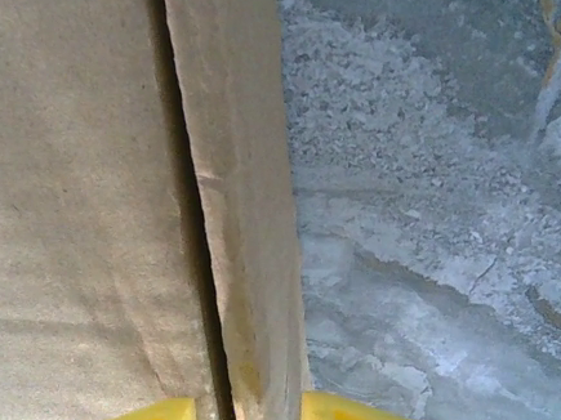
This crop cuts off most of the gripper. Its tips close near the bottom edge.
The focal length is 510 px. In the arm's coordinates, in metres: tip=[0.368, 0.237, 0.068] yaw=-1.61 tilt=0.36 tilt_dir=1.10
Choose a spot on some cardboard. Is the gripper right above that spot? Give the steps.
Cardboard: pixel (40, 278)
Spot straight below the gripper: (272, 374)
Offset right in the picture: about -0.076 m
Offset up in the picture: about 0.004 m
Picture right, in the arm's axes = (cos(yaw), sin(yaw)) = (cos(-1.61), sin(-1.61)) = (-0.039, -0.999)
Picture up, in the arm's axes = (-sin(yaw), cos(yaw)) = (0.999, -0.039)
Move = offset right * picture right + offset up * picture up = -0.076 * (-0.039, -0.999) + 0.004 * (0.999, -0.039) = (0.007, 0.076) m
New position = tip + move = (0.368, 0.237) + (0.007, 0.076) = (0.375, 0.313) m
Length of the move = sqrt(0.007^2 + 0.076^2) = 0.076 m
Lined up (within 0.02 m)? 0.076 >= 0.02, so no
